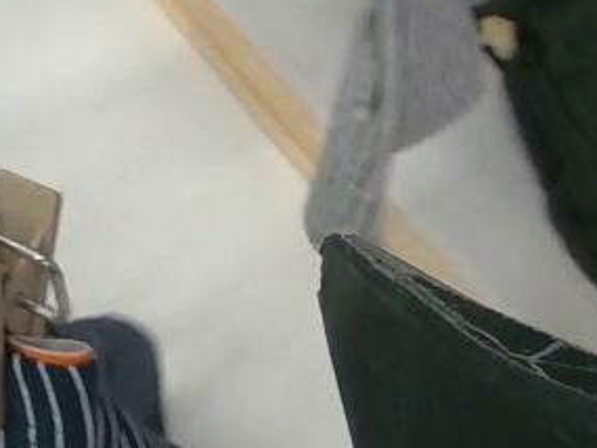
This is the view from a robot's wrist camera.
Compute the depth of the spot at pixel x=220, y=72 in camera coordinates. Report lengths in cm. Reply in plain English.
It's about 65.4 cm away.

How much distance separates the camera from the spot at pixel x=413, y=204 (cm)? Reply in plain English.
Somewhere near 62.0 cm.

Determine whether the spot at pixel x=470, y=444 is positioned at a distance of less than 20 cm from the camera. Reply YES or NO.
YES

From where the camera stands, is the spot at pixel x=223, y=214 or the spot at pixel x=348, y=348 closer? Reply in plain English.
The spot at pixel x=348, y=348 is in front.

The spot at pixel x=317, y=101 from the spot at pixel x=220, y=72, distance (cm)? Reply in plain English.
It's about 7.1 cm.

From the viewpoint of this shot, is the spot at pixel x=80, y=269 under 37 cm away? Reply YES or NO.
NO

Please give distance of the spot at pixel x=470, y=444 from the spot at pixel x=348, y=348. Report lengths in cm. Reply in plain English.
Close to 4.0 cm.

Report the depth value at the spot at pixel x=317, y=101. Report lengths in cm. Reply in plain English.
Approximately 66.3 cm.

